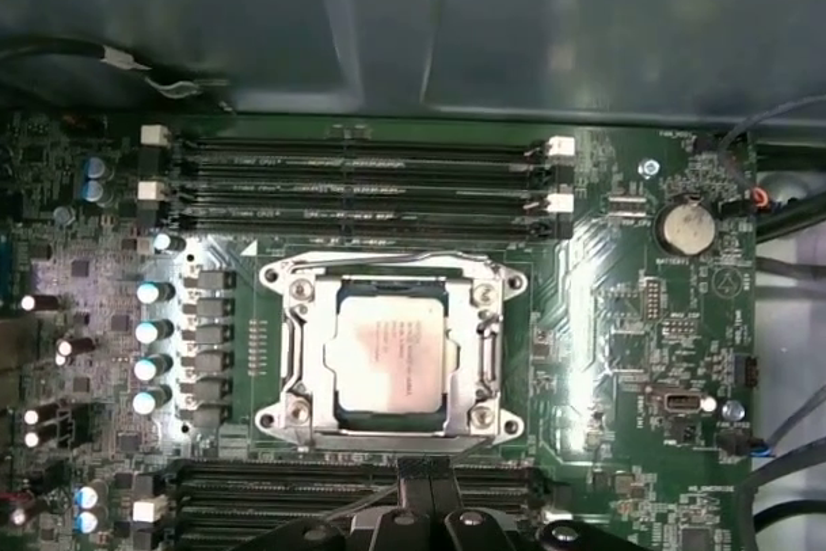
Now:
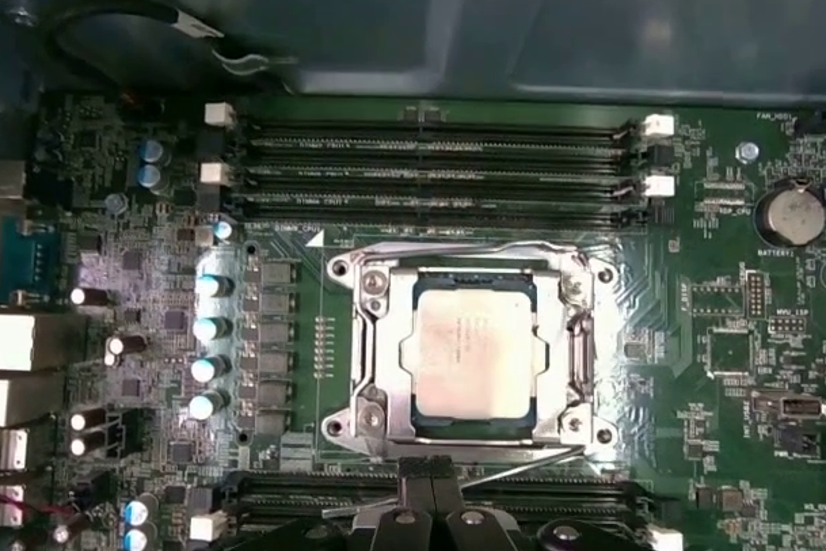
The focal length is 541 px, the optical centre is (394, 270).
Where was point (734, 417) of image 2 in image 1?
[629, 410]
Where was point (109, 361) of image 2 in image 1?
[59, 361]
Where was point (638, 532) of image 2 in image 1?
[534, 513]
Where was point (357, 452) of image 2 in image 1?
[287, 442]
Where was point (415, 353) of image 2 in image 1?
[338, 353]
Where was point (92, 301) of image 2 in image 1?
[43, 307]
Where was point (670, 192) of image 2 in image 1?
[569, 208]
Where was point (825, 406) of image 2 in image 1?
[704, 401]
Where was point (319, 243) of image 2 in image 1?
[252, 252]
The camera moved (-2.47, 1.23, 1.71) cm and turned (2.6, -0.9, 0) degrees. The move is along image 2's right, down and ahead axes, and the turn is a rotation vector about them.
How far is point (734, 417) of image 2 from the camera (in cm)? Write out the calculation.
Same point in image 1: (629, 410)
Lens distortion: small
Without the rotation = (629, 410) rotated by (-2.6, 0.9, 0) degrees = (642, 438)
Parallax in x = 642 - 734 = -92 px
Pixels from centre = 642 - 394 = 248 px
Depth = (focal length * move right - pixels from centre * move ahead) / parallax = (541 * (-2.47) - 248 * 1.71) / (-92) = (-1336.27 - 424.08) / (-92) = -1760.35 / (-92) = 19.1 cm
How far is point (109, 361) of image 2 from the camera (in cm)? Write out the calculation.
Same point in image 1: (59, 361)
Lens distortion: small
Without the rotation = (59, 361) rotated by (-2.6, 0.9, 0) degrees = (68, 385)
Parallax in x = 68 - 109 = -41 px
Pixels from centre = 68 - 394 = -326 px
Depth = (focal length * move right - pixels from centre * move ahead) / parallax = (541 * (-2.47) - (-326) * 1.71) / (-41) = (-1336.27 - (-557.46)) / (-41) = -778.81 / (-41) = 19.0 cm
